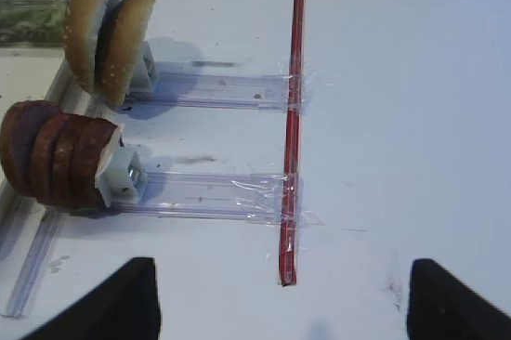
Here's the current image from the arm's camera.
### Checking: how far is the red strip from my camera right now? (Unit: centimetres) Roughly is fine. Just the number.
38

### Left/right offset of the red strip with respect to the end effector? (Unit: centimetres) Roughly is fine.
1 right

